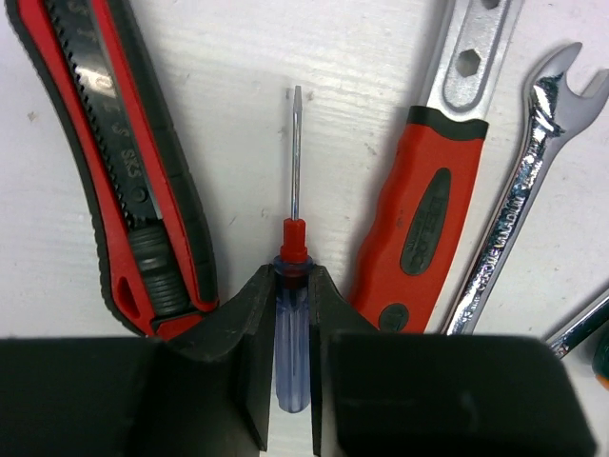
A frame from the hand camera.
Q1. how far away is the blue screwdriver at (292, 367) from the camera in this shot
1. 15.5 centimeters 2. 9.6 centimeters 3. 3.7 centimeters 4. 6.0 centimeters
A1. 1

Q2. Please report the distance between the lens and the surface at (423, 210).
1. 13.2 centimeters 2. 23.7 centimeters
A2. 1

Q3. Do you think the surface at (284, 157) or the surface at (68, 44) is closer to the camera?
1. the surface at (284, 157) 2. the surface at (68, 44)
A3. 2

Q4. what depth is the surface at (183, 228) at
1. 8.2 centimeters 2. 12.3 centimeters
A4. 2

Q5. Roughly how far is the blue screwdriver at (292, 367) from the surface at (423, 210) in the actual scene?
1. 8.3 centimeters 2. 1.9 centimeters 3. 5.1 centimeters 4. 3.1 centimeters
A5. 1

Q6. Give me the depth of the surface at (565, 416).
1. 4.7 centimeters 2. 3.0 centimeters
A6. 2

